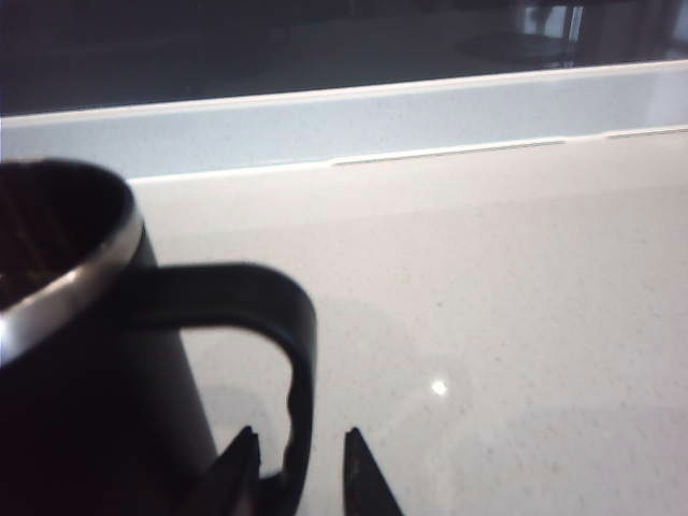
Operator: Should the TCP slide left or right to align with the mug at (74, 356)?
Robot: left
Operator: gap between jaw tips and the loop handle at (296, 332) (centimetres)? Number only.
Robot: 2.8
